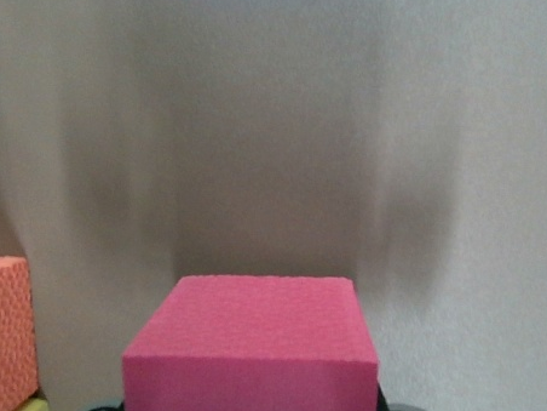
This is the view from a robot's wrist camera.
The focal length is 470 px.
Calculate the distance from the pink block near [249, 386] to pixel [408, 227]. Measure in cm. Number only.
9.0
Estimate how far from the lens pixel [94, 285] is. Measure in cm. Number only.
19.4
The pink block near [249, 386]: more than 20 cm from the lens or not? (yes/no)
No.
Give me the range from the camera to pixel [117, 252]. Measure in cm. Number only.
19.0
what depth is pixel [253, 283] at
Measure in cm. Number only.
16.0
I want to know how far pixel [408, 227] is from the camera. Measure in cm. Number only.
16.9
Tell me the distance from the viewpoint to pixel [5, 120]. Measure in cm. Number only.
19.0
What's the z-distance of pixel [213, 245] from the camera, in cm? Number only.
18.3
